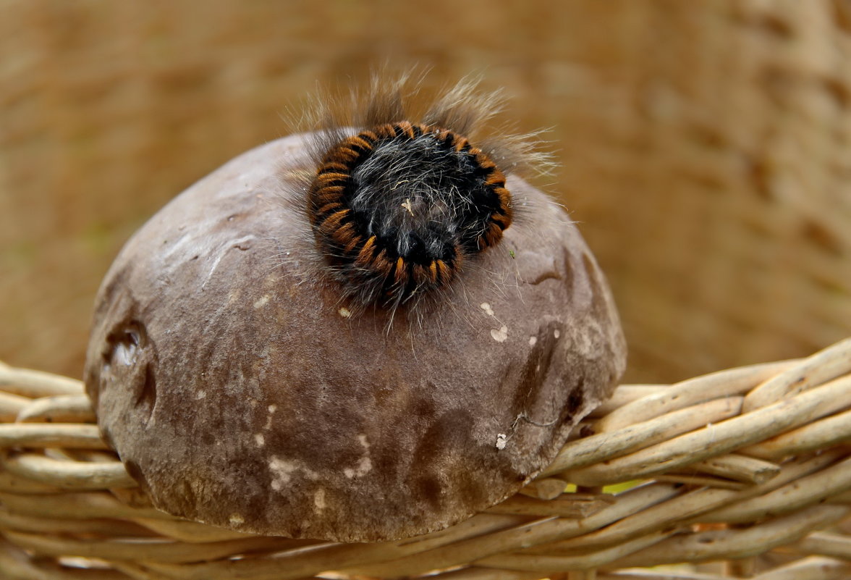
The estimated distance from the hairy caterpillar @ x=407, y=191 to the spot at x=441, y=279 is 14 millimeters.
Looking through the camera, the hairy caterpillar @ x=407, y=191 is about 187 millimeters away.
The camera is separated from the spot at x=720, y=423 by 203 millimeters.
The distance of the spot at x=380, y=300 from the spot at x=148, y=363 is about 39 millimeters.
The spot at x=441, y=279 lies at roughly 187 millimeters from the camera.
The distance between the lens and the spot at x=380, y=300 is 188 millimeters.
